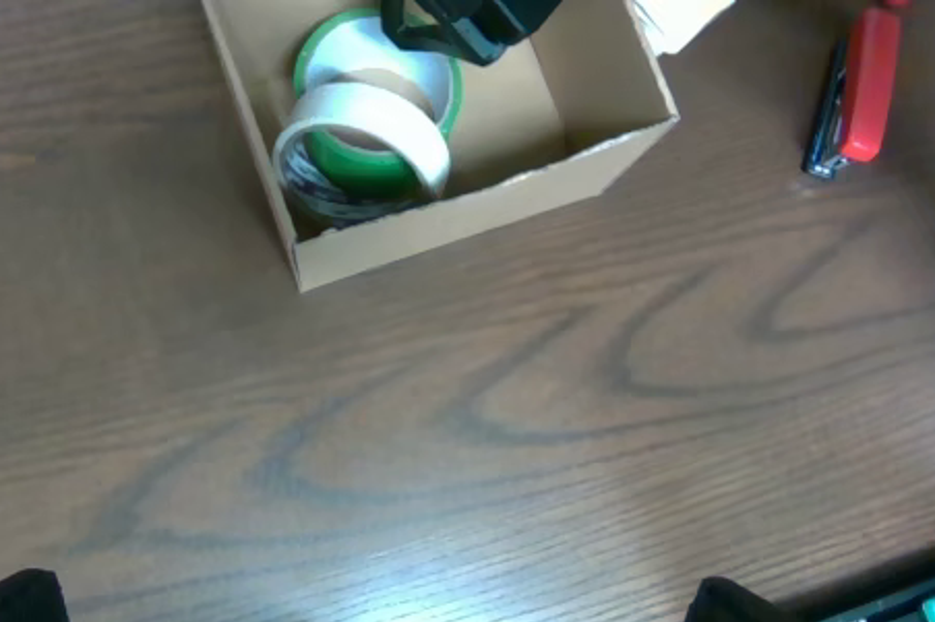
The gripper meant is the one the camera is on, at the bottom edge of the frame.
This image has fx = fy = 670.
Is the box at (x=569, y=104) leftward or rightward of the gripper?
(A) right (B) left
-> (A) right
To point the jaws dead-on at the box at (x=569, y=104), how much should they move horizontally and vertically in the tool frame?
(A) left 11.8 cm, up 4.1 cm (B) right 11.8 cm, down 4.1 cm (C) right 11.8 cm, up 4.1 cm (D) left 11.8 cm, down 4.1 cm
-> (C) right 11.8 cm, up 4.1 cm
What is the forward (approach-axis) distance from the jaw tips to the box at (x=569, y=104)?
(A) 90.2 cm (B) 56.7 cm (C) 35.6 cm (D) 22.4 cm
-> (C) 35.6 cm
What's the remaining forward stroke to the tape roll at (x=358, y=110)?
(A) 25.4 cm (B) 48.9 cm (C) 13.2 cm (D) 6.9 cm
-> (A) 25.4 cm
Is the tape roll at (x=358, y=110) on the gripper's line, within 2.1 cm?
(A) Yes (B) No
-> (B) No
